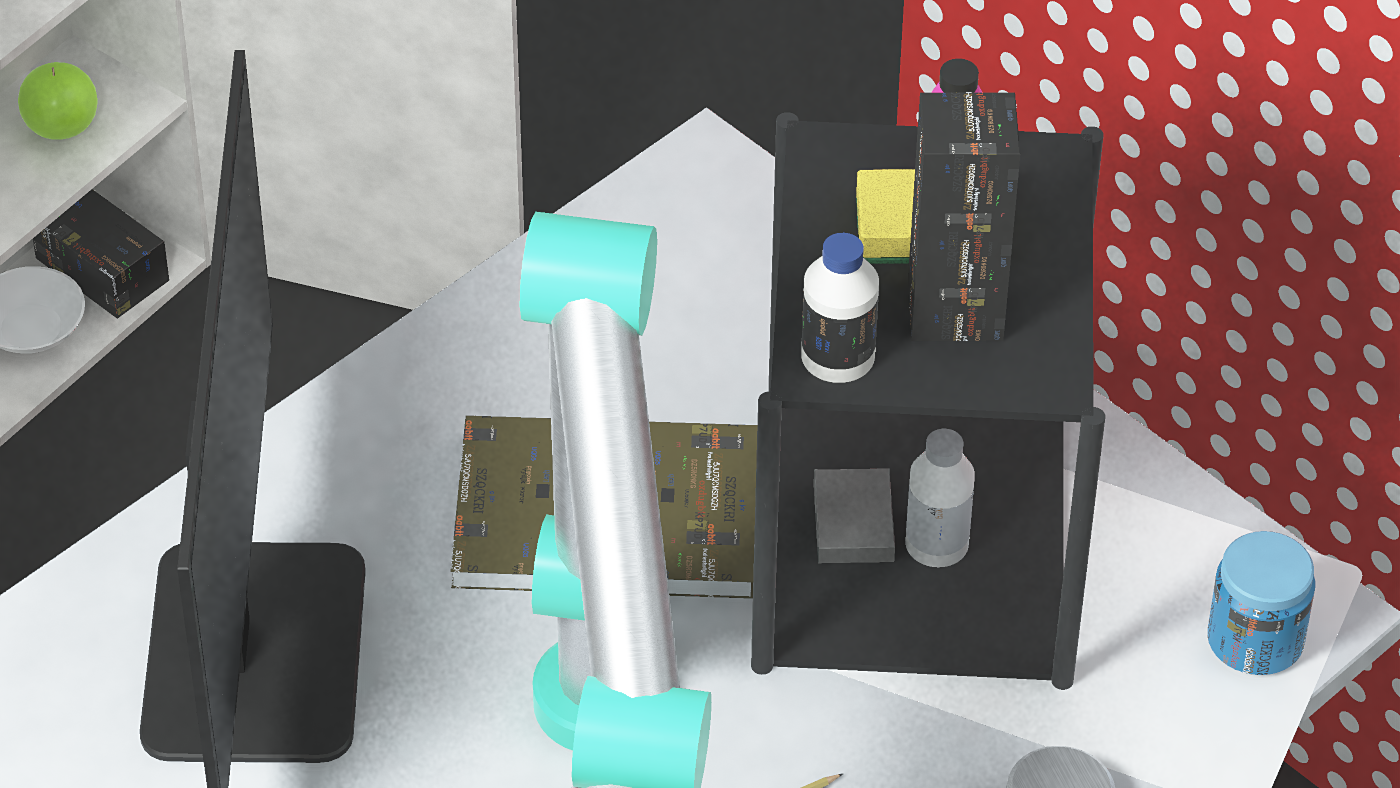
Query: is the bottle seen at (840, 311) closer than 20 ft to the camera
True or false?
Result: True.
Query: Find the distance between the box seen at (963, 215) and the camera. In feet, please.
Result: ~10.3 ft.
Query: How far is the monitor seen at (233, 585) from pixel (763, 302) in feet?
Result: ~2.2 ft.
Query: Checking: how far is pixel (289, 701) from my camera right now in feet?
Result: ~11.2 ft.
